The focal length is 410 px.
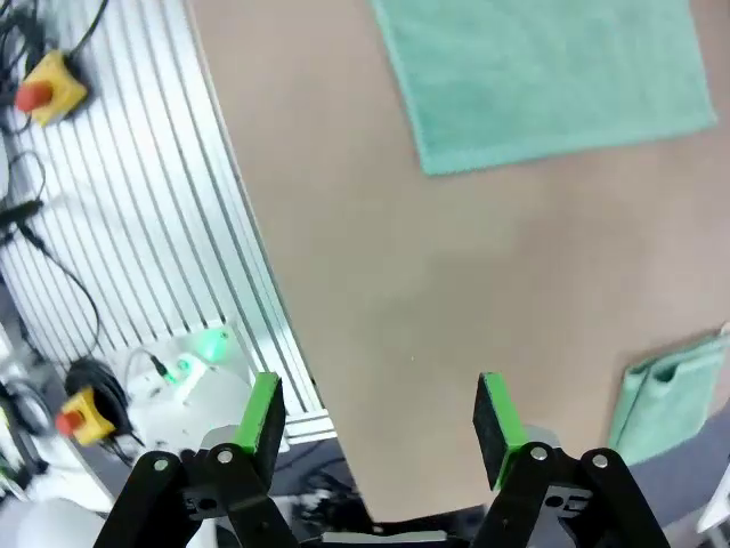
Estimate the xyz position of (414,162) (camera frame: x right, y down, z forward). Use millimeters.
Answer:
(41, -98, 336)

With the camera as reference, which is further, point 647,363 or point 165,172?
point 165,172

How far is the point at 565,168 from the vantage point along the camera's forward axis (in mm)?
337

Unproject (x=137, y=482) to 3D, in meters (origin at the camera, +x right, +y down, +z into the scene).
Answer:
(-0.055, 0.049, 0.081)

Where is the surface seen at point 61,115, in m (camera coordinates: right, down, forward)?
(-0.390, -0.209, 0.398)

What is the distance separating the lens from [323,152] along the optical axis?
33.3cm

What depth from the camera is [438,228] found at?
35.7 cm

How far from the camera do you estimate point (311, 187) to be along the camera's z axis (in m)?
0.344

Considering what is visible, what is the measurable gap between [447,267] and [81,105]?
1.677 feet

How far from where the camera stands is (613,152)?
1.082 ft

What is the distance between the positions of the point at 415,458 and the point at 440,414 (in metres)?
0.072

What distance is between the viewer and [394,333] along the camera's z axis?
1.297ft

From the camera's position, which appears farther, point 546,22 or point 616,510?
point 546,22

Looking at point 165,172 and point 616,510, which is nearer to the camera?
point 616,510

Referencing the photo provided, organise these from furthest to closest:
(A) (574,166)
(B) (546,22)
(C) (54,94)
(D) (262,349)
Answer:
(D) (262,349)
(C) (54,94)
(A) (574,166)
(B) (546,22)

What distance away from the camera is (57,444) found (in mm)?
563

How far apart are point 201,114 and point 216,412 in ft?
1.210

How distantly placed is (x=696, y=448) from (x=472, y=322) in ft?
7.556

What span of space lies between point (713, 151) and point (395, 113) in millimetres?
358

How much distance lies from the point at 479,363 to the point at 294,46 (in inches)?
13.59

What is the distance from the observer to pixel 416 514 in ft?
1.649

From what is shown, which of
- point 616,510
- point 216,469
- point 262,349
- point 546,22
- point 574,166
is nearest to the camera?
point 616,510

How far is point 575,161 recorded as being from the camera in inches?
13.16
